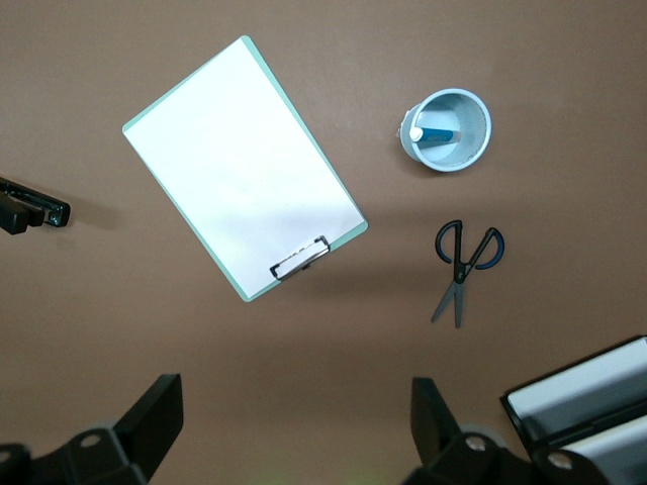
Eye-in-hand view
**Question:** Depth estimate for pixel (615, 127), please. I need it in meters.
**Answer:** 0.516

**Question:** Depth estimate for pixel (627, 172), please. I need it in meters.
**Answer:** 0.527

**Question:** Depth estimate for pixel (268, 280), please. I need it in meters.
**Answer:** 0.588

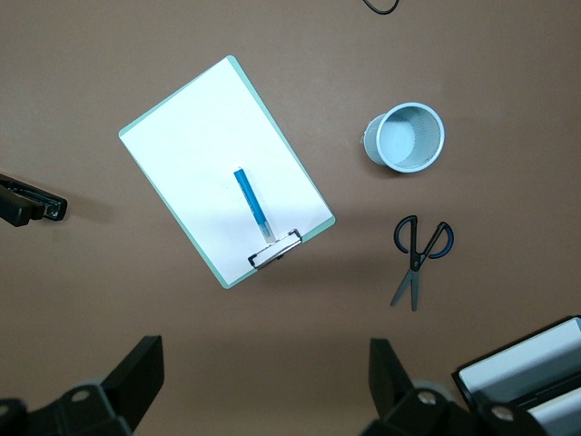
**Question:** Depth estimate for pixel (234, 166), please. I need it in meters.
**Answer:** 0.564

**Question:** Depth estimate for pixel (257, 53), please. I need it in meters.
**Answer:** 0.537

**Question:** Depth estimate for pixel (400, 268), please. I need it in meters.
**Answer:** 0.588

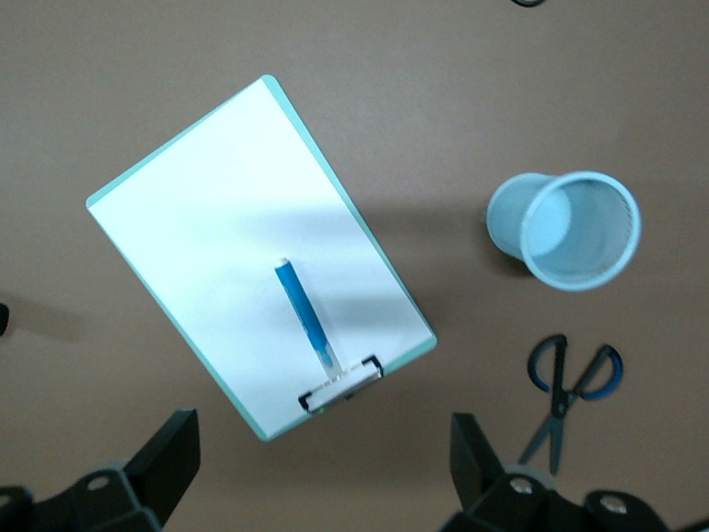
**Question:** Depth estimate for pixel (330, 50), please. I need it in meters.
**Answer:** 0.386

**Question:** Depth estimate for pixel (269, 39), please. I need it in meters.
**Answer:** 0.384

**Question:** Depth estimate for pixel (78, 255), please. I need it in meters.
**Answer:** 0.429

